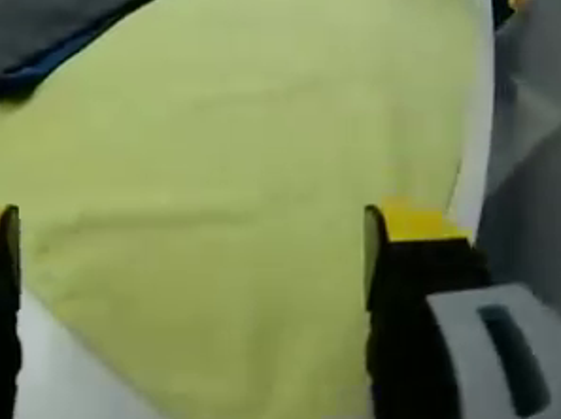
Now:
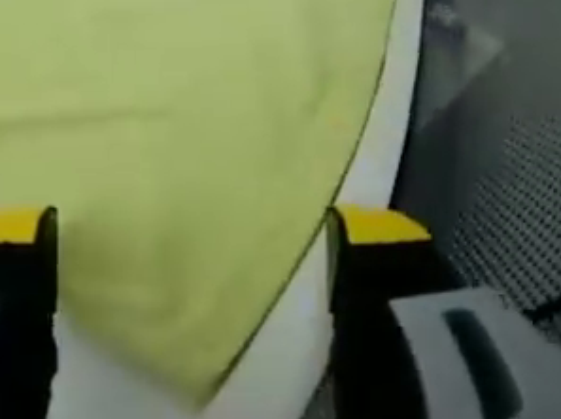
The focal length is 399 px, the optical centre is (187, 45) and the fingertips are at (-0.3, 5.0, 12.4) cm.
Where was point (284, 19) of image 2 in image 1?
[367, 118]
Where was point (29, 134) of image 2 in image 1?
[119, 235]
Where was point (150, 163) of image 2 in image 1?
[240, 267]
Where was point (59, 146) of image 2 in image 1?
[150, 248]
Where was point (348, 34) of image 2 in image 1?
[427, 132]
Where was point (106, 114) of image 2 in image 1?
[197, 216]
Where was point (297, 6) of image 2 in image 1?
[378, 103]
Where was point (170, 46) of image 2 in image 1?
[259, 146]
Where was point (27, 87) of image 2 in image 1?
[115, 186]
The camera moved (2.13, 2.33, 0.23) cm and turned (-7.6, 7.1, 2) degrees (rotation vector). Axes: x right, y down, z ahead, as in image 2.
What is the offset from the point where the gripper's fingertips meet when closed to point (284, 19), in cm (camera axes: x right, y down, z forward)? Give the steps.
Match in image 1: (367, 118)
Lens distortion: too large to triangulate
Depth: about 21.2 cm
Right of the camera = (x - centre x) * depth / focal length = (284 - 187) * 21.2 / 399 = 5.2 cm
Down from the camera = (y - centre y) * depth / focal length = (19 - 45) * 21.2 / 399 = -1.4 cm
From the fingertips = (right, down, depth) - fingertips = (5.2, -1.4, 21.2) - (-0.3, 5.0, 12.4) = (5.5, -6.4, 8.8) cm
Between the fingers? no
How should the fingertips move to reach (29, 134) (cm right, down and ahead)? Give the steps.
Match in image 1: (119, 235)
Lens distortion: too large to triangulate
Depth: about 15.7 cm
Right of the camera: about -6.7 cm
Down from the camera: about 3.8 cm
From the fingertips = (right, down, depth) - fingertips = (-6.7, 3.8, 15.7) - (-0.3, 5.0, 12.4) = (-6.4, -1.2, 3.3) cm
Between the fingers? no
